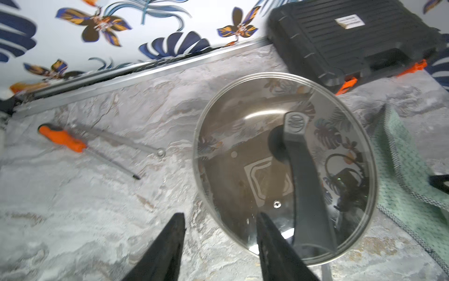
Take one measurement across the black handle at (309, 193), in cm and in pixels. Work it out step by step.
True size ≈ 15.4 cm
Endpoints: (302, 113), (315, 246)
Size in the image = √((315 − 302)² + (246 − 113)²) = 134 px
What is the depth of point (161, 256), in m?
0.064
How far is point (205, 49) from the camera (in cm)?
50.1
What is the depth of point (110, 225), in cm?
30.4
